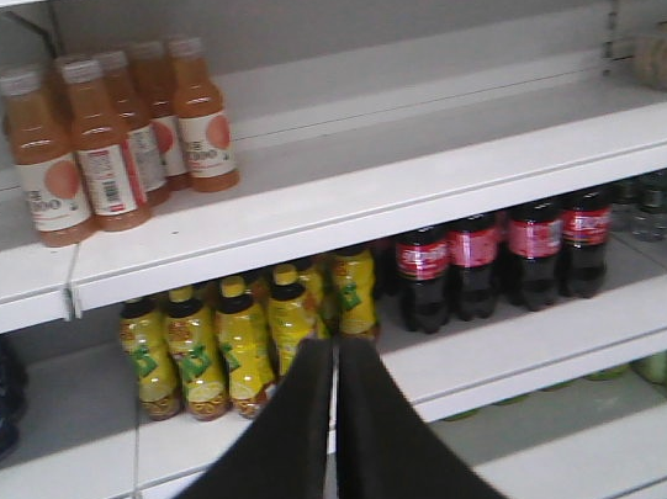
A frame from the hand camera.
Which object lies further away from the lens, the point at (131, 381) or the point at (377, 424)? Answer: The point at (131, 381).
What is the depth value of the point at (661, 438)? Answer: Around 105.4 centimeters.
Need to know the nearer one: the point at (164, 116) or the point at (639, 9). Answer: The point at (164, 116).
In three-dimensional space, how far apart are the point at (131, 381) and the point at (31, 357)? Answer: Around 20.1 centimeters.
